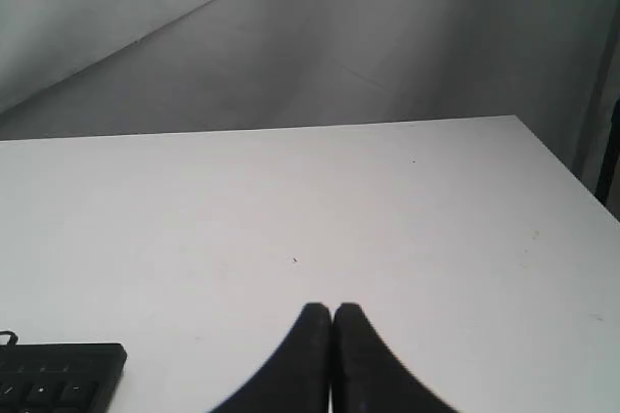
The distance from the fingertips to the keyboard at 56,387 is two hundred thirty-eight millimetres.
